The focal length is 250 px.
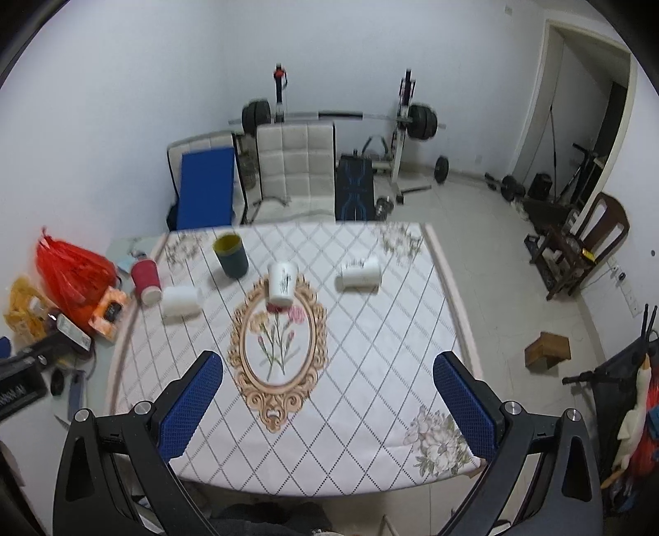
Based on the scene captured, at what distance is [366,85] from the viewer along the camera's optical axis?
66.54 inches

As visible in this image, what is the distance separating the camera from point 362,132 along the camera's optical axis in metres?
2.055

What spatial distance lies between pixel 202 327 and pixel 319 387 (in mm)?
302

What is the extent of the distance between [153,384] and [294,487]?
37.7 centimetres

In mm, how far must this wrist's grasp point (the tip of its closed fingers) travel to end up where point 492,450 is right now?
93

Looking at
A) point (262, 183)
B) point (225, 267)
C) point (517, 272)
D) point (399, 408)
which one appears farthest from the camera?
point (517, 272)

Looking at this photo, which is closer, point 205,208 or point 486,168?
point 205,208

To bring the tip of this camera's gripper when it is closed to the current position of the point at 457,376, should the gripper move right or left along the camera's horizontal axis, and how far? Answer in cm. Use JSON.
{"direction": "right", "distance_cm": 5.0}

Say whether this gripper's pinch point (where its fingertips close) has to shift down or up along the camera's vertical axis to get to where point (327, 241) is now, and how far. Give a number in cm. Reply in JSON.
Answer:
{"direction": "up", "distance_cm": 14.3}

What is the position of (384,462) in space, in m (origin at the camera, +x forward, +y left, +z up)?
(0.370, -0.104, -0.336)

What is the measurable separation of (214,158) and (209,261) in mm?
724

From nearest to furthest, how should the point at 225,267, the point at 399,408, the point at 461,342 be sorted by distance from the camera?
the point at 399,408, the point at 461,342, the point at 225,267

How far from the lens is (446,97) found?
1711 millimetres

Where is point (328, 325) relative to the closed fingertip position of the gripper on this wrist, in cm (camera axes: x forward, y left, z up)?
(42.2, -0.1, -6.3)

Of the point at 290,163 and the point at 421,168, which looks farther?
the point at 421,168

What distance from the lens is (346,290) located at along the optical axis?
23.94 inches

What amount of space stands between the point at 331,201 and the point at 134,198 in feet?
3.312

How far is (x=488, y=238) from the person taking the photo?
1.829 metres

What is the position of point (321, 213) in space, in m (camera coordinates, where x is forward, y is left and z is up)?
(1.270, 0.031, 0.335)

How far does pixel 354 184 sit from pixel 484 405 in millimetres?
1972

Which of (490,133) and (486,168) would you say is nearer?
(490,133)

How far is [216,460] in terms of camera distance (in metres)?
0.361

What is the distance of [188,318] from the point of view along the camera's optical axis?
55.0 centimetres

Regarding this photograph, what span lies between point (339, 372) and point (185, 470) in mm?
389

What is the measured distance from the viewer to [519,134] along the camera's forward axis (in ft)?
6.132

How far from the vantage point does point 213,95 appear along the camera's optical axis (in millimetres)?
1420

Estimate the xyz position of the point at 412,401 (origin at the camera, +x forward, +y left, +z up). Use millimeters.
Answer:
(443, -169, -242)
